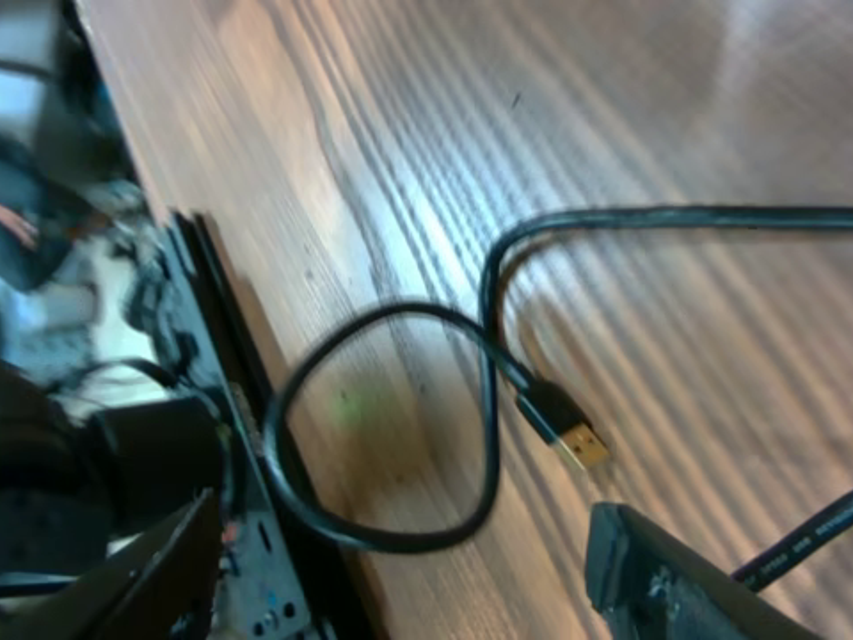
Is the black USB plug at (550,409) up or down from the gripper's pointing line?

Down.

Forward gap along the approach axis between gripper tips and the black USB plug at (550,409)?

~8.5 cm.

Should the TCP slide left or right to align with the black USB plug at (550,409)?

Right.

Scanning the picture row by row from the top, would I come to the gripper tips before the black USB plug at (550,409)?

No.

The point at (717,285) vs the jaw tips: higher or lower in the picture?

Higher.

